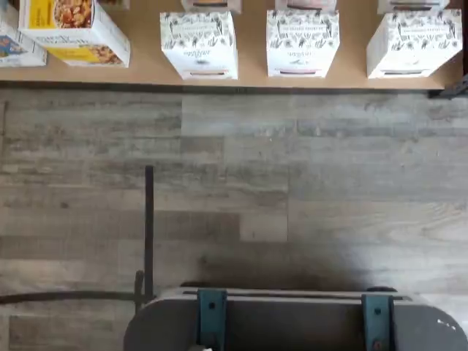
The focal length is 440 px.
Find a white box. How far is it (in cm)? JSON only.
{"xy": [303, 38], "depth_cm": 74.6}
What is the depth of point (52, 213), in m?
1.025
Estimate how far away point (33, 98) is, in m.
1.046
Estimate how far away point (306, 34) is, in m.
0.745
